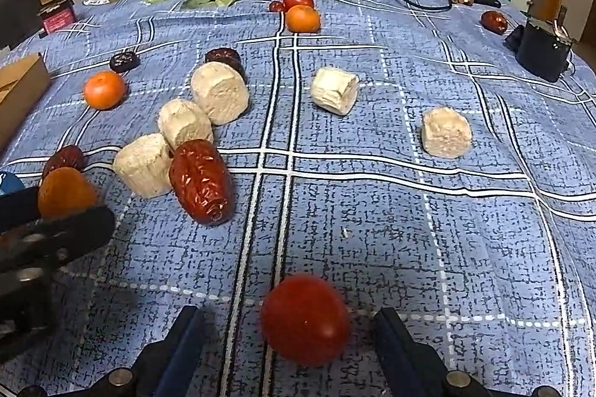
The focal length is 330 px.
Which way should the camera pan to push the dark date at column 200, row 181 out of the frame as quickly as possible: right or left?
Right

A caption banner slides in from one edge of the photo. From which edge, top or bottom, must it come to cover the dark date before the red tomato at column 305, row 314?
Top

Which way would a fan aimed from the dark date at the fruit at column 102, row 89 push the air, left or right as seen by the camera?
Left

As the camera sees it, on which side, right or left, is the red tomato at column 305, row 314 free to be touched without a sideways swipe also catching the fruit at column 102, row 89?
Right

